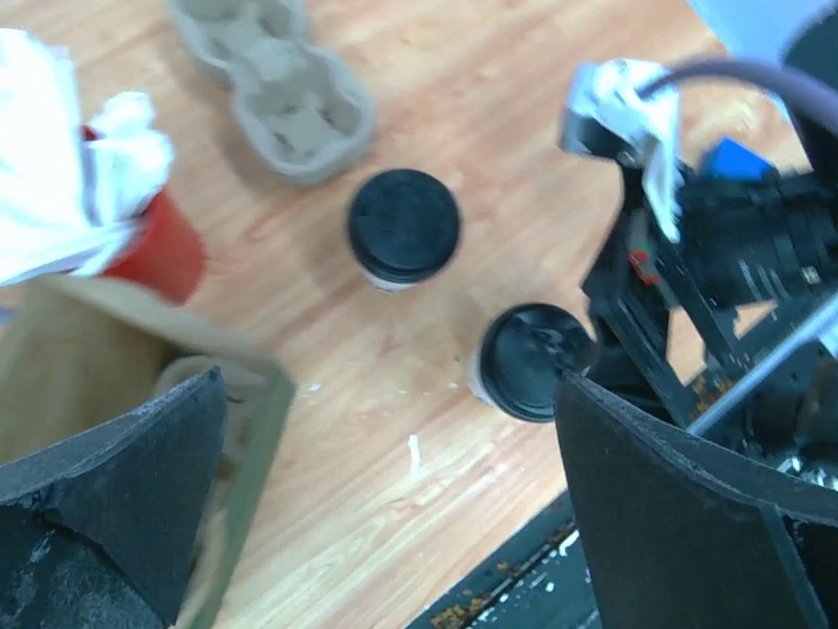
**Question:** Width of the lid at (403, 223) please. Measure in cm. Write numbers in words.
**Answer:** Eight centimetres.

**Question:** Can you estimate how far the lid at (403, 223) is from the brown paper bag at (98, 347)? Measure in cm. Write numbers in words.
**Answer:** Twenty-two centimetres.

**Question:** Guess how far the lid at (403, 223) is from the lens. Measure in cm. Write numbers in words.
**Answer:** Forty-three centimetres.

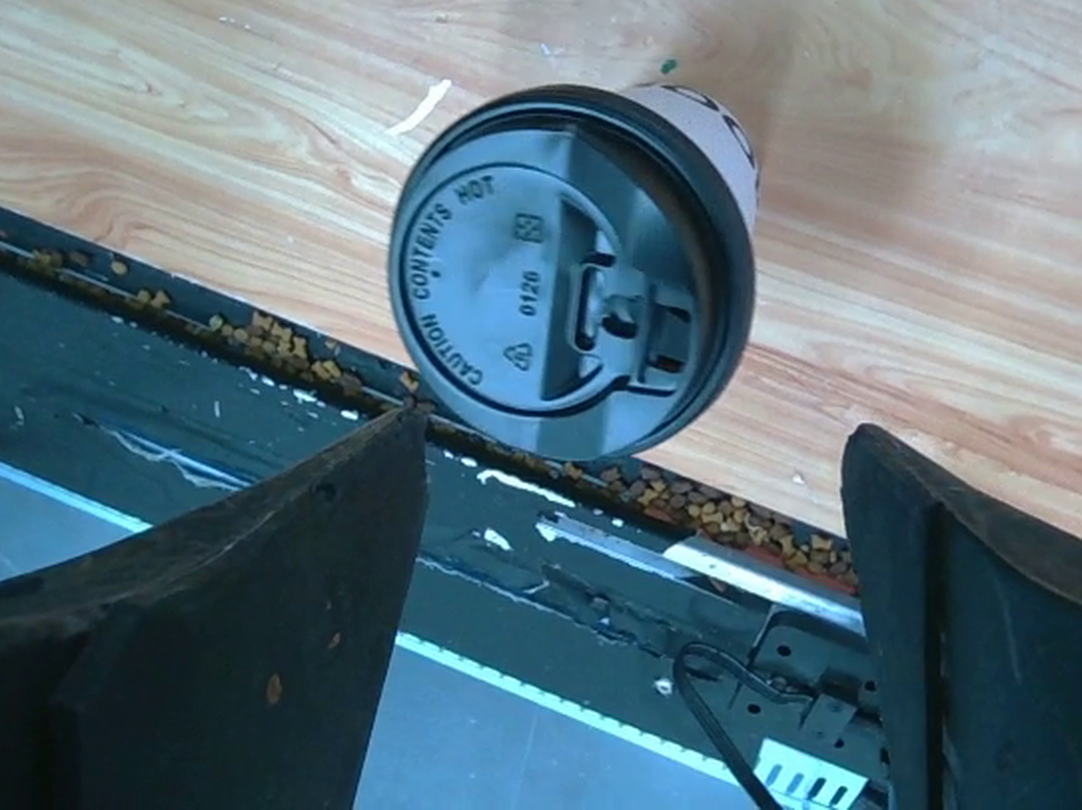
**Question:** Guess how far the lid at (571, 266) is from the lens. Measure in cm. Write numbers in words.
**Answer:** Nineteen centimetres.

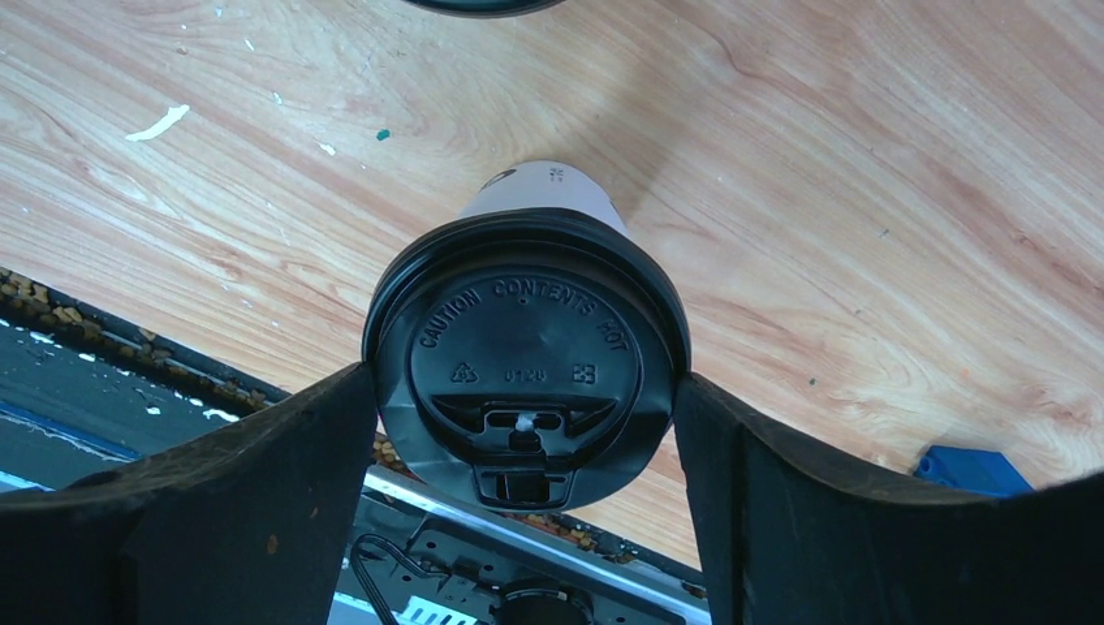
**Question:** Guess how far the lid at (526, 341) is from the lens. Measure in cm. Write numbers in words.
**Answer:** Fourteen centimetres.

